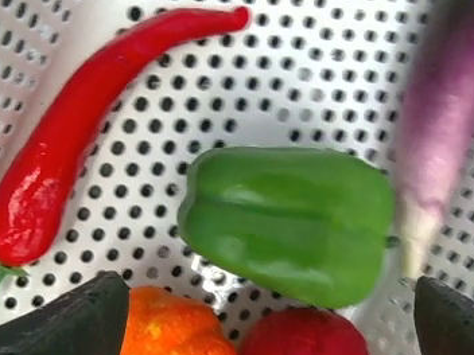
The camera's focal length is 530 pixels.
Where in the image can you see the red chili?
[73, 135]
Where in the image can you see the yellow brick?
Not visible
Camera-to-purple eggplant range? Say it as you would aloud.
Twenty-five centimetres
